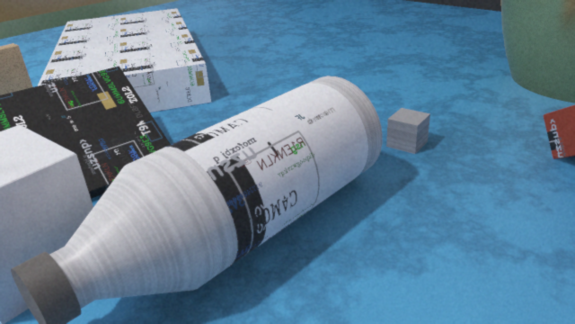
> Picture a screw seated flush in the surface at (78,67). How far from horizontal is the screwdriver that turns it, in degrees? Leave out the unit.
90
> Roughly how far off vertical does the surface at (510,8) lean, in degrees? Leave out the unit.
8
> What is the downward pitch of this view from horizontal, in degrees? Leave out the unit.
30
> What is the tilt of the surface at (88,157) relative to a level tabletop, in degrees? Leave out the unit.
28
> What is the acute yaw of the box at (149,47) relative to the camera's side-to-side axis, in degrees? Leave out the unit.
73
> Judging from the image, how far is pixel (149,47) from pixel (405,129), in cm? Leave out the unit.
28
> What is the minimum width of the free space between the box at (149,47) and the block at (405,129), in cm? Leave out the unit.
18
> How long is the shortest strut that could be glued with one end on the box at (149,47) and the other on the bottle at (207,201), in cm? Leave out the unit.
14
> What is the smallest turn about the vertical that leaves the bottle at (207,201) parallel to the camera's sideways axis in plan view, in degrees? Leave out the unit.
47
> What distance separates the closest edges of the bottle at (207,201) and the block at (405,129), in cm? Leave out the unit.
5
